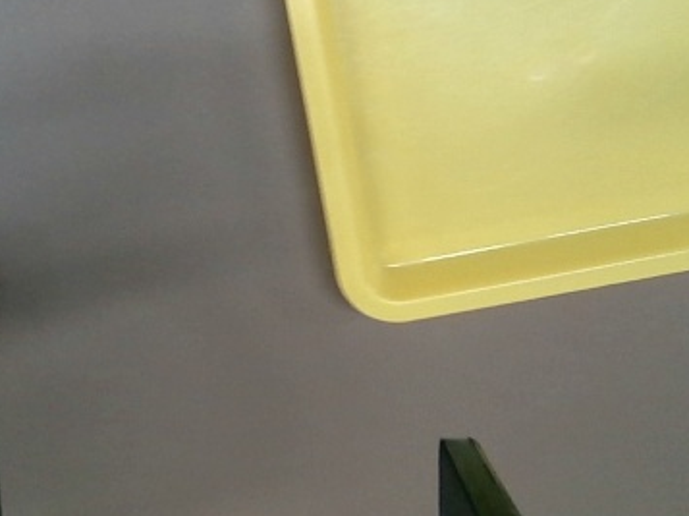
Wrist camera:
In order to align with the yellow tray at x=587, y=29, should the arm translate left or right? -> right
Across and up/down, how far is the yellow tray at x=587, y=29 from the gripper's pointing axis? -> 19.7 cm right and 11.6 cm up
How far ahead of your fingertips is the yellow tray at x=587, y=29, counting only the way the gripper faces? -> 27.8 cm
